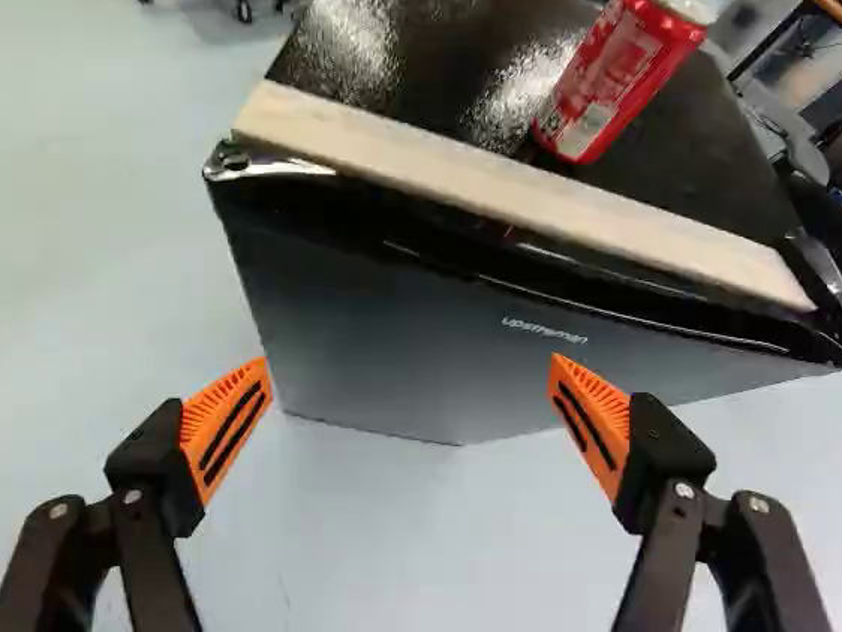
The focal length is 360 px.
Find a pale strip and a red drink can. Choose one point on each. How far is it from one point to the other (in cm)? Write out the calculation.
Pale strip: at (516, 199), depth ~ 23.4 cm
Red drink can: at (622, 77), depth ~ 21.5 cm
Difference in the image plane ~ 9.2 cm
Depth difference = 23.4 - 21.5 = 1.9 cm
Distance = sqrt(difference in the image plane**2 + depth difference**2) = sqrt(9.2**2 + 1.9**2) = 9.4 cm
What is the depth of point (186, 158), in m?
1.129
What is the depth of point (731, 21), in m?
2.417
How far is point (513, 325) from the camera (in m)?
0.268
